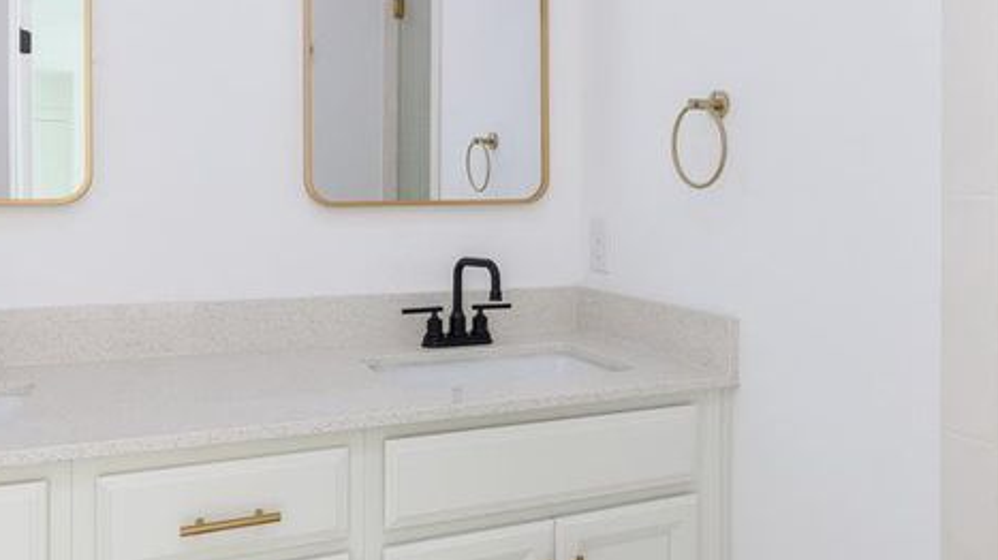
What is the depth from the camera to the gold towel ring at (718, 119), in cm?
167.0
